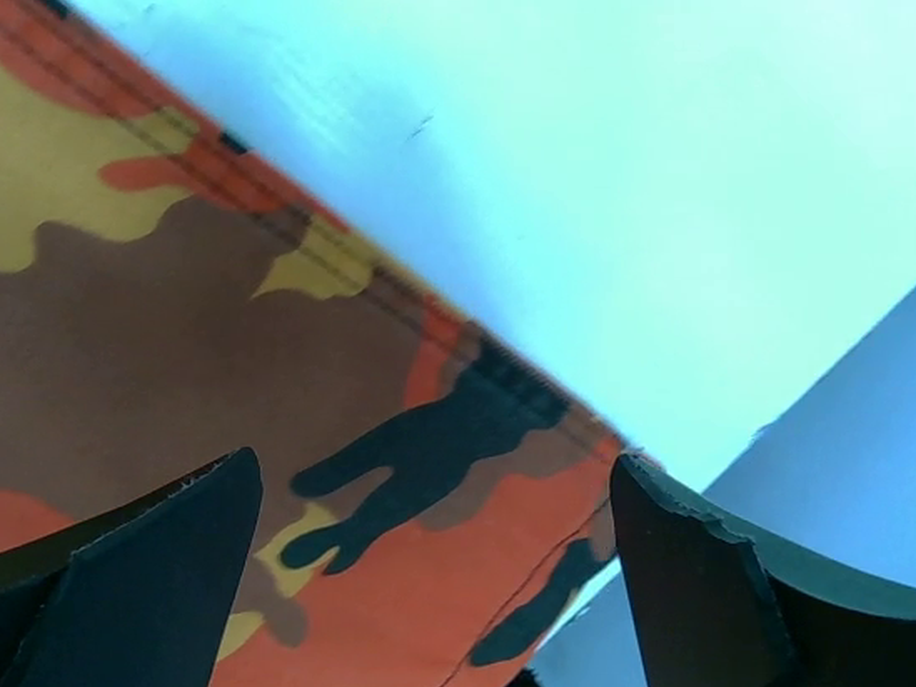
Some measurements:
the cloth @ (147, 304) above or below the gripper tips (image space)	above
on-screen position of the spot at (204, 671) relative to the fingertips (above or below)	below
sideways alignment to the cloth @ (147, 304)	left by 71mm
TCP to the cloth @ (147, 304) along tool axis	34mm
